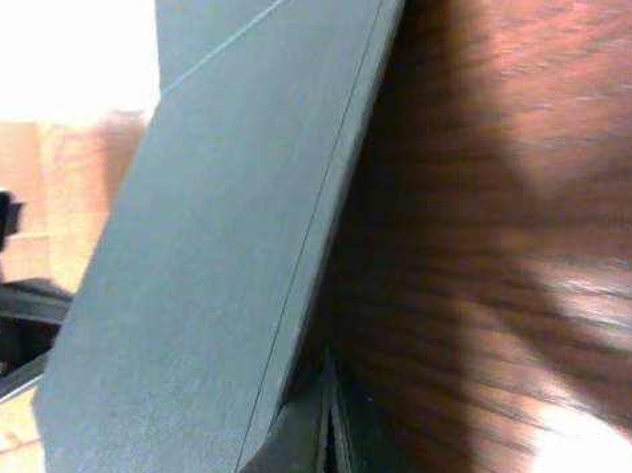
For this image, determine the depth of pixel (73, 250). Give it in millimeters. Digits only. 598
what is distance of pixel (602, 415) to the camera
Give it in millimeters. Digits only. 84
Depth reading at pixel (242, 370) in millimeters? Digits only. 95
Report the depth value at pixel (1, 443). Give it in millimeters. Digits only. 801
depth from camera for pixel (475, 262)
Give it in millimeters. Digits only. 104
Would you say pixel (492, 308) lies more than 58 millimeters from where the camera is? yes
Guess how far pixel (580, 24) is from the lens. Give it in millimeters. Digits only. 81
